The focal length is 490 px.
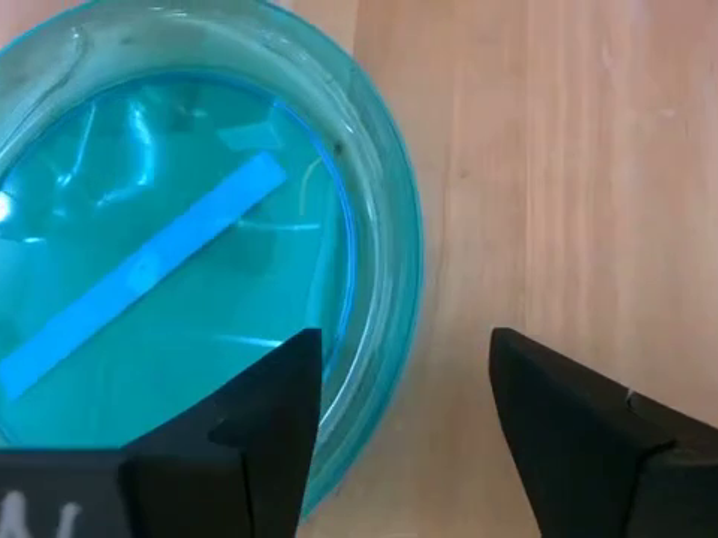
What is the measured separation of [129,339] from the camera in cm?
12.3

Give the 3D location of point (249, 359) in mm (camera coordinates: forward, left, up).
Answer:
(117, 27, -22)

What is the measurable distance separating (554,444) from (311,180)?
0.082 m

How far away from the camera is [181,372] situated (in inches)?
4.69

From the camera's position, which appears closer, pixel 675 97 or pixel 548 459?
pixel 548 459

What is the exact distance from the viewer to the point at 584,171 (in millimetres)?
114

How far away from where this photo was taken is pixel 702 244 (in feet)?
0.345

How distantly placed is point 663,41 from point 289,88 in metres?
0.094

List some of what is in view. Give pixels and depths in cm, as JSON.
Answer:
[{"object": "blue plate", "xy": [163, 277], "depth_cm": 12.5}]

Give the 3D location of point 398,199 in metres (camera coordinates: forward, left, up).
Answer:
(0.119, -0.010, 0.017)

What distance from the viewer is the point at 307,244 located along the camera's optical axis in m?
0.120

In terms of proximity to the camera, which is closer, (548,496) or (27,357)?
(548,496)

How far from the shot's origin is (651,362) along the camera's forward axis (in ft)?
0.334

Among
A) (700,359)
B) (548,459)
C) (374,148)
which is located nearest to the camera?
(548,459)

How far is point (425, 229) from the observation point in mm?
118

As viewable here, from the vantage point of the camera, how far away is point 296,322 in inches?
4.59

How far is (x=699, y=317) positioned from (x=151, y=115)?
14.6cm
